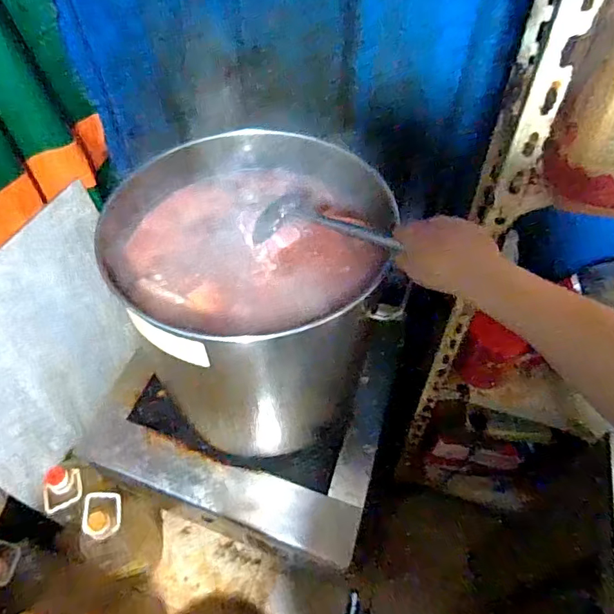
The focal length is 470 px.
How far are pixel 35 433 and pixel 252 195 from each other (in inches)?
32.83

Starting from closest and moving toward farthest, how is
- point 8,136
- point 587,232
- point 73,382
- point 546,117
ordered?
point 546,117 < point 8,136 < point 587,232 < point 73,382

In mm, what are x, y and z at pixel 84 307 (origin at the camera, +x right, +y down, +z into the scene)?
(-619, -1, 1247)

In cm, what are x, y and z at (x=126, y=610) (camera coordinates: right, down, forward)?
(-47.8, 78.8, 123.8)

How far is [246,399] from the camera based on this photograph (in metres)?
1.04

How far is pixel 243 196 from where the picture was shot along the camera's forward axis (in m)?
0.94

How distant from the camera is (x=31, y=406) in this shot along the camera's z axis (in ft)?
3.73

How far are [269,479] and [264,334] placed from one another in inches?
18.04

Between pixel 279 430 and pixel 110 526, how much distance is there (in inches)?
18.33

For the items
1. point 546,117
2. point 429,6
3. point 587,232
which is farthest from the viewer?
point 587,232

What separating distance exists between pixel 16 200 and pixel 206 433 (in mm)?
662

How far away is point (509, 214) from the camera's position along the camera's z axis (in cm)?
61.1

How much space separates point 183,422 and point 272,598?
61.8 centimetres

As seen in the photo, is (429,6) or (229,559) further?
(229,559)

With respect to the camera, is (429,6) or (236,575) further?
(236,575)

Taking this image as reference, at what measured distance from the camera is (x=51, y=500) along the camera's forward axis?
110.3cm

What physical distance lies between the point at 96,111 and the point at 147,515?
3.662 ft

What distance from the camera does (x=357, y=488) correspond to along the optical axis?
105.9 cm

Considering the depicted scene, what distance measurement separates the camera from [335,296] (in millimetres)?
749

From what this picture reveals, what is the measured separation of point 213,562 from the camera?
4.385 ft

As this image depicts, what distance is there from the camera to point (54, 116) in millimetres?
1019

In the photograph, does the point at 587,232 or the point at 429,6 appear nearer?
the point at 429,6

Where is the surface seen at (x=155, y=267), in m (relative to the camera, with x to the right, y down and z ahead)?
(-0.283, -0.074, 0.840)
